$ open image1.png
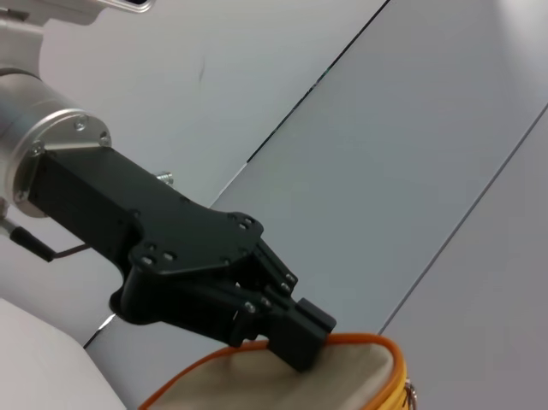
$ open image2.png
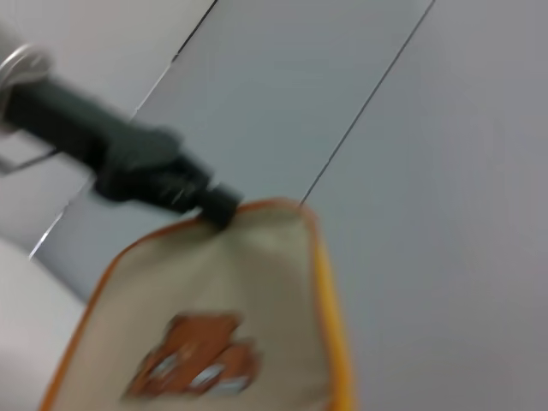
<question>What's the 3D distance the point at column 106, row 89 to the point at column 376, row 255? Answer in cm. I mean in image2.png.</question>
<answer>52.1</answer>
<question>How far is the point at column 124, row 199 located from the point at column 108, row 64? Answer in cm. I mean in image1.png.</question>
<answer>53.7</answer>
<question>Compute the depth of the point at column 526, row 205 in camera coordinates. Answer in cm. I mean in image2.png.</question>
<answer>59.2</answer>
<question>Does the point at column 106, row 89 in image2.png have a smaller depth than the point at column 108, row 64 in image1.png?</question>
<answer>No</answer>
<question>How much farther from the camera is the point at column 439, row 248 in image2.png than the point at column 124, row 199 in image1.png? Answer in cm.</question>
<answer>40.1</answer>
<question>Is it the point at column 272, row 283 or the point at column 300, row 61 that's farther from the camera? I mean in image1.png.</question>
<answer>point at column 300, row 61</answer>
